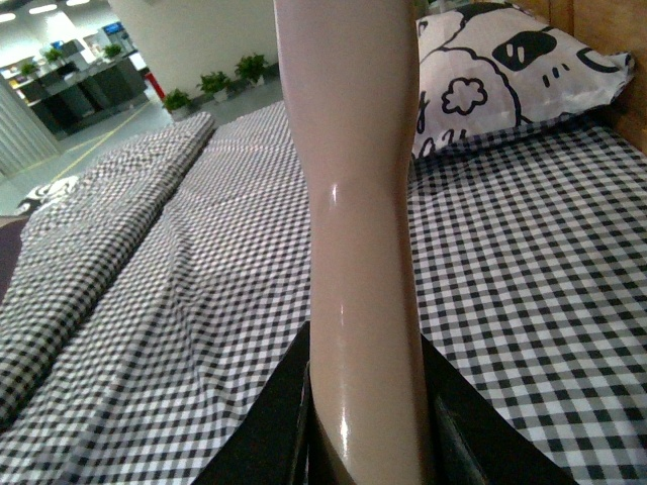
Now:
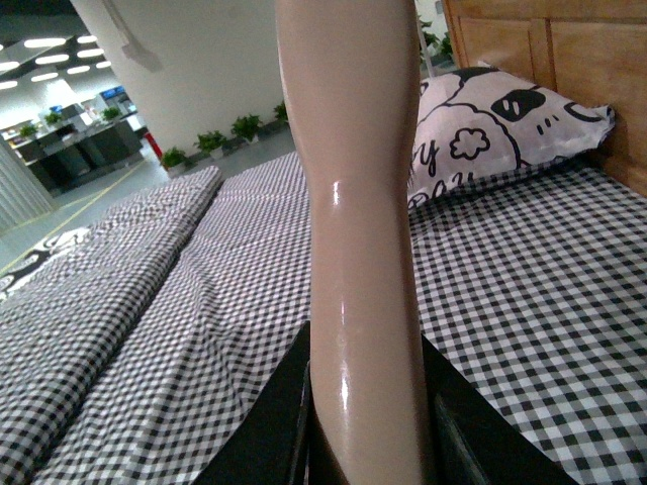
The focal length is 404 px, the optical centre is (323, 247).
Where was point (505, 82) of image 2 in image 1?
[513, 22]
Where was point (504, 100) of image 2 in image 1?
[509, 44]
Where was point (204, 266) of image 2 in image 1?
[184, 223]
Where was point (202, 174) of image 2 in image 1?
[193, 121]
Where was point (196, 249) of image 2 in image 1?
[179, 203]
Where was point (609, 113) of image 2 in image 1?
[627, 62]
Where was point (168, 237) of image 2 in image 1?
[150, 191]
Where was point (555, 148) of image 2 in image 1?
[562, 103]
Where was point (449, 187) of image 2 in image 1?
[438, 146]
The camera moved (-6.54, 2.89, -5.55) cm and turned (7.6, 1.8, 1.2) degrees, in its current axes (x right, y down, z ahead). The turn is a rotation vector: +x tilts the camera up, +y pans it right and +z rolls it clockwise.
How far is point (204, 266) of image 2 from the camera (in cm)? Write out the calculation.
Match in image 1: (184, 223)
Lens distortion: small
Corrected for the turn = (184, 223) rotated by (-7.6, -1.8, -1.2) degrees = (170, 280)
Disparity in x = 170 − 204 = -34 px
Pixels from centre = 170 − 323 = -153 px
Depth = (focal length × move right − pixels from centre × move ahead) ÷ disparity = (404 × (-6.54) − (-153) × (-5.55)) ÷ (-34) = (-2642.16 − 849.15) ÷ (-34) = -3491.31 ÷ (-34) = 102.7 cm
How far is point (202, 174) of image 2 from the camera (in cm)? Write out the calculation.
Match in image 1: (193, 121)
Lens distortion: small
Corrected for the turn = (193, 121) rotated by (-7.6, -1.8, -1.2) degrees = (181, 180)
Disparity in x = 181 − 202 = -21 px
Pixels from centre = 181 − 323 = -142 px
Depth = (focal length × move right − pixels from centre × move ahead) ÷ disparity = (404 × (-6.54) − (-142) × (-5.55)) ÷ (-21) = (-2642.16 − 788.1) ÷ (-21) = -3430.26 ÷ (-21) = 163.3 cm
